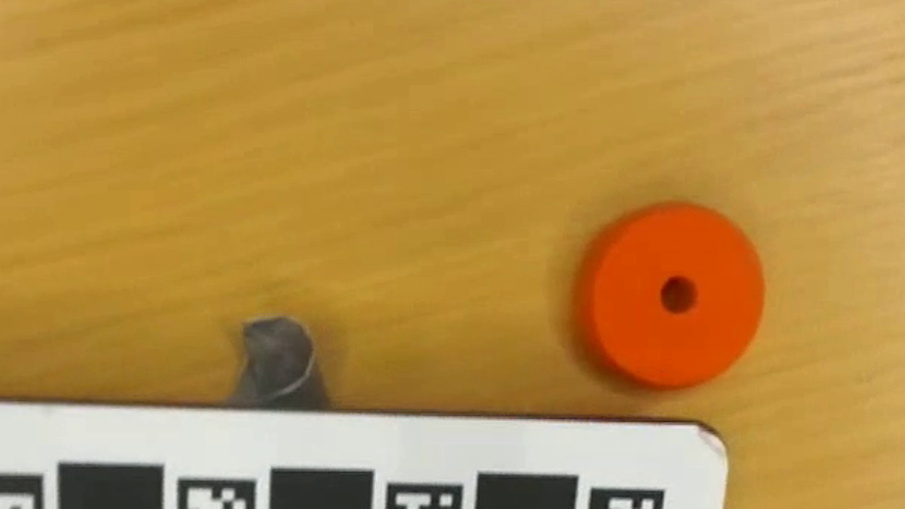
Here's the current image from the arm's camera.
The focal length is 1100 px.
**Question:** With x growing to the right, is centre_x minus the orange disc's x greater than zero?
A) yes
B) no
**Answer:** B

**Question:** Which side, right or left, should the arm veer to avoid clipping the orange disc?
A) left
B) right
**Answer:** A

